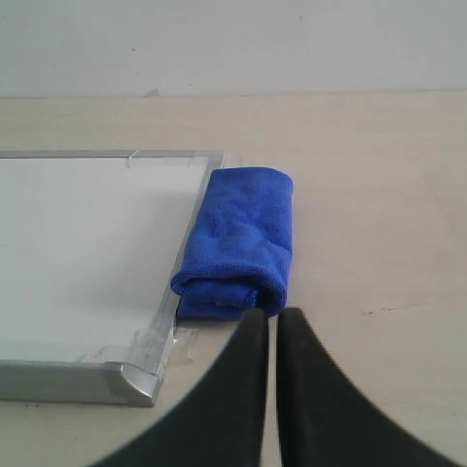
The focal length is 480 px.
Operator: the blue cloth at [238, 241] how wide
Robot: It's about 8.4 centimetres across.
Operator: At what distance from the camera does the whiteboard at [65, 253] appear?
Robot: It's 41.2 centimetres away.
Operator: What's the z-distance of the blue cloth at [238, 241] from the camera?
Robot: 36.4 centimetres.
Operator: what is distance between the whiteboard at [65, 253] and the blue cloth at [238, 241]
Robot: Estimated: 16.0 centimetres.
